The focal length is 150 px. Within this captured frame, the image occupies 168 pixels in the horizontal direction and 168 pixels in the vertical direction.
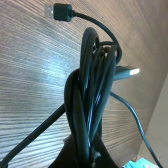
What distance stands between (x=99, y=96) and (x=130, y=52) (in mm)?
348

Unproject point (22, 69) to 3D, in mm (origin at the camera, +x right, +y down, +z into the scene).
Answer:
(-77, -18, 190)

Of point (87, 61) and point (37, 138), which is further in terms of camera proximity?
point (37, 138)

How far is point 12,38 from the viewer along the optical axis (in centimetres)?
17.1

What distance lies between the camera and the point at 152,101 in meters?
0.74

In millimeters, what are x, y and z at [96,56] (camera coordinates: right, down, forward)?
(7, -16, 89)

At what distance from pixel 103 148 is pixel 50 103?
0.18 meters

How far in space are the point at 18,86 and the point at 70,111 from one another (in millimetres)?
140

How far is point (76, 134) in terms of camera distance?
0.230ft

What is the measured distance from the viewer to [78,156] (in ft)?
0.22

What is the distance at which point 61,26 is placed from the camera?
21.4 centimetres

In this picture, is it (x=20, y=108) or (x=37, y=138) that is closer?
(x=20, y=108)

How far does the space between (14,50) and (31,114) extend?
0.09 m

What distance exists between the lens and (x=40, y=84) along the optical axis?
216mm

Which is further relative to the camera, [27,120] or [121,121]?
[121,121]

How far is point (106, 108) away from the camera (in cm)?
39.3

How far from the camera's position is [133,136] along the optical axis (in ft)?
2.25

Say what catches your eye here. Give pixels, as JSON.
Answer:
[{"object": "silver-tipped plug", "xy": [128, 72]}, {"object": "USB plug", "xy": [60, 11]}]
